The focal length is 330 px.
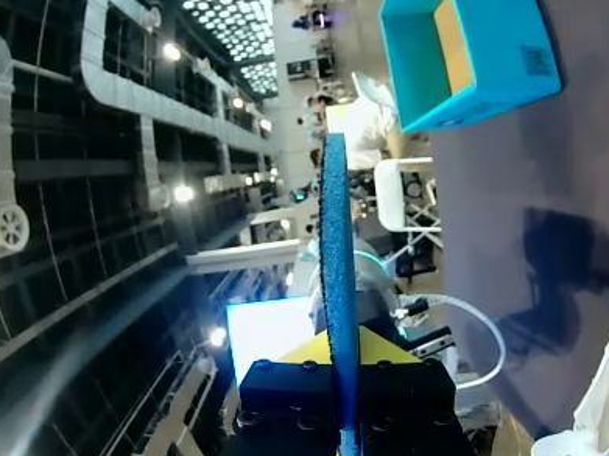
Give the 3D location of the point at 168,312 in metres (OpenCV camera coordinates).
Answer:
(-2.687, 1.653, 5.926)

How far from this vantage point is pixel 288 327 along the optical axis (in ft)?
6.413

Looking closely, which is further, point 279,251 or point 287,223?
point 287,223

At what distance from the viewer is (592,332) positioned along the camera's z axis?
0.301 meters

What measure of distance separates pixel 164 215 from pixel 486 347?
258.91 inches

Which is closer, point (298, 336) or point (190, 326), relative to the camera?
point (298, 336)

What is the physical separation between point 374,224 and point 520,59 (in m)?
2.466

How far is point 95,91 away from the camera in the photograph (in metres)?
4.385

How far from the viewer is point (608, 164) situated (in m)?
0.249

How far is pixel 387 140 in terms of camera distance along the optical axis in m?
2.225

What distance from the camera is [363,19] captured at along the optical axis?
404.6 cm

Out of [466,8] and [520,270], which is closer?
[466,8]

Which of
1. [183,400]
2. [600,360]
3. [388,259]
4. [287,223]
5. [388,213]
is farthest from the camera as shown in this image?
[287,223]

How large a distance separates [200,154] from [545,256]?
25.892 ft

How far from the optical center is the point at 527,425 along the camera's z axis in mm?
471

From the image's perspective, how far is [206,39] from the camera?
7.083 meters

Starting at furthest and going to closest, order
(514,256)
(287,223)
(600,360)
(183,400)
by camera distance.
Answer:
(287,223), (183,400), (514,256), (600,360)

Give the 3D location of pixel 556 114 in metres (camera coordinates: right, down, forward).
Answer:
(0.335, -0.151, 0.325)

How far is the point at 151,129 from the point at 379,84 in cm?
533.8

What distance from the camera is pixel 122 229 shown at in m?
5.248

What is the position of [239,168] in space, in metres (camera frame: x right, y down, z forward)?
(-1.612, -1.416, 7.809)

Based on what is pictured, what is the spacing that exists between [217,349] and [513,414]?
7029 mm

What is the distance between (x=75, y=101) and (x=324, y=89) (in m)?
5.232
